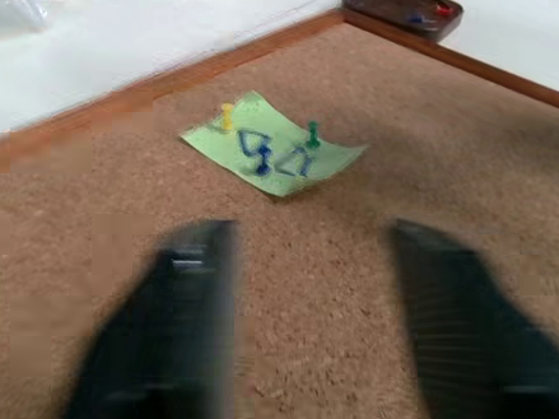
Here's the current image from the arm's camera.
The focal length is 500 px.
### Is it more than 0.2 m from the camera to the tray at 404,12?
yes

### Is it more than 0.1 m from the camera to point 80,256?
yes

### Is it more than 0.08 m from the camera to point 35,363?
yes

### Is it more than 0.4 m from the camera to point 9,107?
no

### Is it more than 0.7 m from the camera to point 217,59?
no

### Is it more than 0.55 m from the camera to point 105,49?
no

